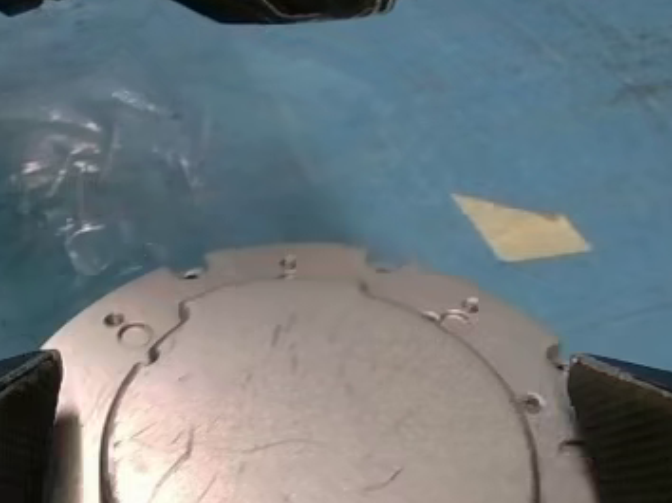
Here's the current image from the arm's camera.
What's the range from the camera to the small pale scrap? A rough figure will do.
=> About 20 centimetres.
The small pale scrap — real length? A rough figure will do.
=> About 3 centimetres.
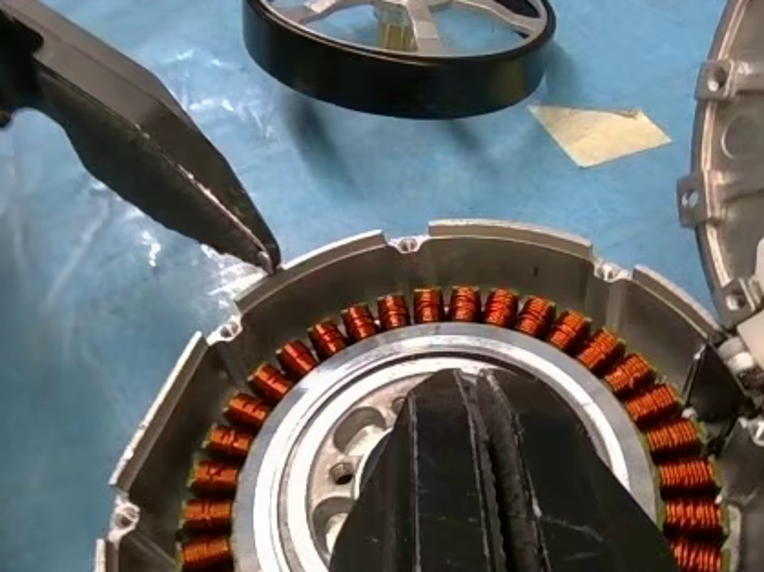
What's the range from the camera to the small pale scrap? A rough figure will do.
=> About 18 centimetres.
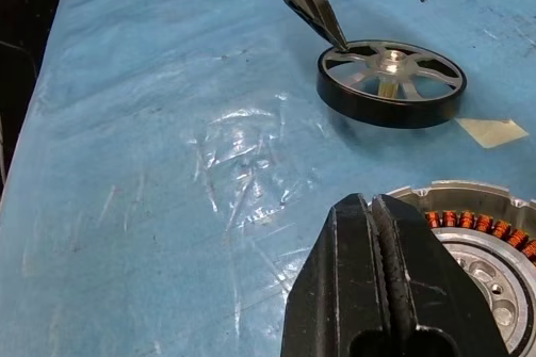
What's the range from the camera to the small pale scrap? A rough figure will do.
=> About 22 centimetres.
